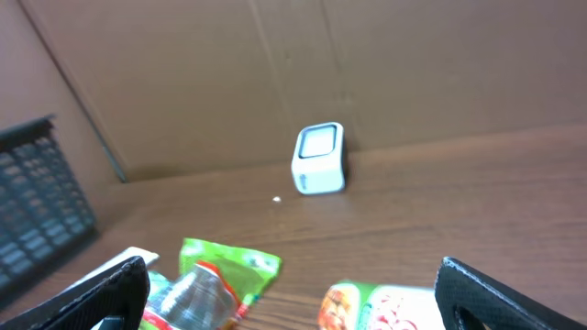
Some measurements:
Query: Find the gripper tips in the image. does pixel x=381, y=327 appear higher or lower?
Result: lower
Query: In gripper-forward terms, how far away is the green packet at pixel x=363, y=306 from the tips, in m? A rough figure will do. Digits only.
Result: 0.09
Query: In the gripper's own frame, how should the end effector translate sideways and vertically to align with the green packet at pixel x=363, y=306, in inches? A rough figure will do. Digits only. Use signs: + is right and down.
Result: [2, 5]
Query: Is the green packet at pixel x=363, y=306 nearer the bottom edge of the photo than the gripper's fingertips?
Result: yes
